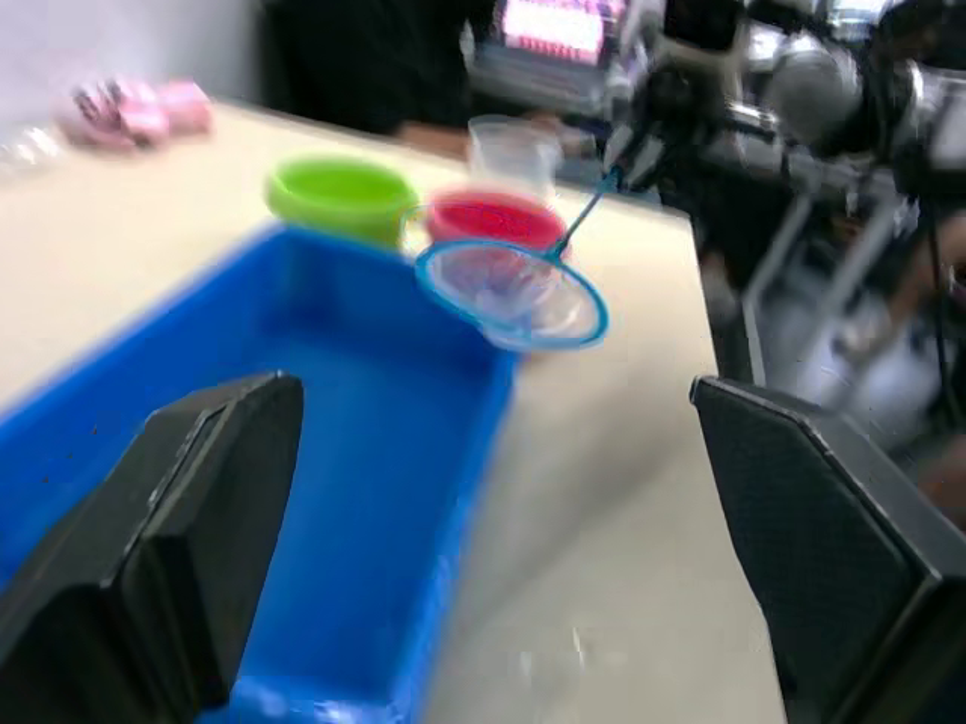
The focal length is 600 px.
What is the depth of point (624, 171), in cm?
38.9
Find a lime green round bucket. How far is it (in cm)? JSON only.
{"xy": [337, 210], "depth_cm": 44.4}
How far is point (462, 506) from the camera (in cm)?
25.5
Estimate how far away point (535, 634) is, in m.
0.29
